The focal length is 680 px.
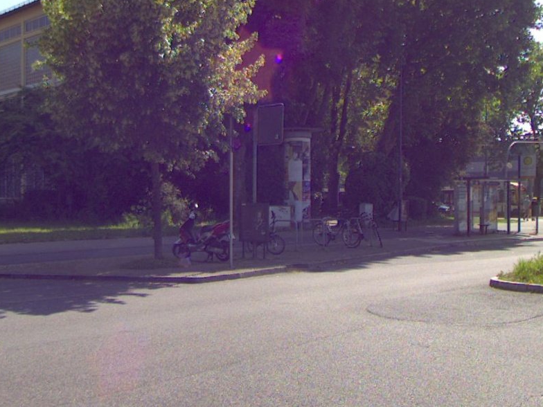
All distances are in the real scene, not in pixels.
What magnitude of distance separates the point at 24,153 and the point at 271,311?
73.5ft

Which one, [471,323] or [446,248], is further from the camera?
[446,248]

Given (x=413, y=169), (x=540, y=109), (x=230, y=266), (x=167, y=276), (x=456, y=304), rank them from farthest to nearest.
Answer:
1. (x=540, y=109)
2. (x=413, y=169)
3. (x=230, y=266)
4. (x=167, y=276)
5. (x=456, y=304)

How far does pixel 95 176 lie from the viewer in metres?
28.9

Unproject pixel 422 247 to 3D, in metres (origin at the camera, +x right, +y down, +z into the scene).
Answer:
(4.60, 1.29, 21.49)

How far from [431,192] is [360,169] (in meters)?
9.80

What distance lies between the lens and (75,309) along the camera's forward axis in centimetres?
866

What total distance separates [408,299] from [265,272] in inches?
190

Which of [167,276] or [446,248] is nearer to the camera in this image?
[167,276]

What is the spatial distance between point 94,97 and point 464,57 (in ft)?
81.6

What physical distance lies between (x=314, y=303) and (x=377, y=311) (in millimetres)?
931

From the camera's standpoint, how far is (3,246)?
17681 millimetres

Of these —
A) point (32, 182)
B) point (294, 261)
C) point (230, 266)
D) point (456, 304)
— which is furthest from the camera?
point (32, 182)

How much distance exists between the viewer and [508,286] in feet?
35.5

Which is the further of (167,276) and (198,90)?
(198,90)

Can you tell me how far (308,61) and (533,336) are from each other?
19915mm

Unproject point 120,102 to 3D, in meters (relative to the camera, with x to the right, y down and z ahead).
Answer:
(-3.06, -1.96, 13.50)

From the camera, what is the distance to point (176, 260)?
565 inches

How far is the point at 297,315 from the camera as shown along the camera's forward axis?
8.08 m

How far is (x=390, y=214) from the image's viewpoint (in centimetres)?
3123

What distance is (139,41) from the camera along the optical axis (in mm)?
12771

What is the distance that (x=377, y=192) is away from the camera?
3454cm

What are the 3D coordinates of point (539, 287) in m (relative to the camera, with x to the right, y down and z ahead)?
(4.03, 1.22, 10.75)
